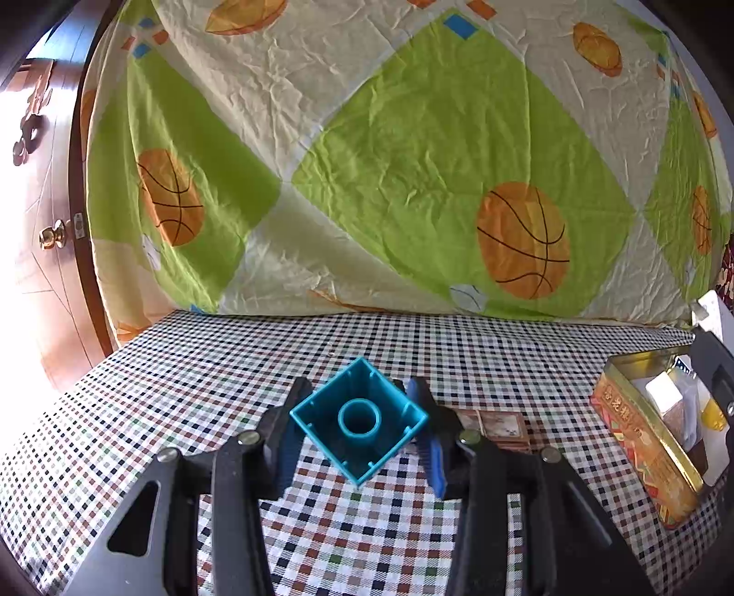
farther one between the spot at x=461, y=271 and the teal hollow toy brick at pixel x=359, y=420: the spot at x=461, y=271
depth margin the spot at x=154, y=171 over the spot at x=376, y=84: 51 mm
nearer the camera, the spot at x=447, y=289 or the small brown box at pixel x=498, y=424: the small brown box at pixel x=498, y=424
the spot at x=470, y=203 depth estimate: 305 mm
larger camera distance the spot at x=157, y=418 or the spot at x=302, y=169: the spot at x=302, y=169
the small brown box at pixel x=498, y=424 → the teal hollow toy brick at pixel x=359, y=420 length: 158 mm
